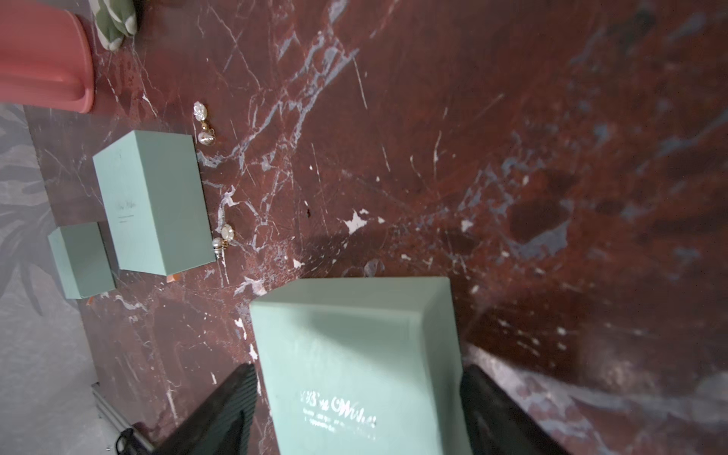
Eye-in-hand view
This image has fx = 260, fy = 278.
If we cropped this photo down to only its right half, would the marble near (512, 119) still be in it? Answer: yes
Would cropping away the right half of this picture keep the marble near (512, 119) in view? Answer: no
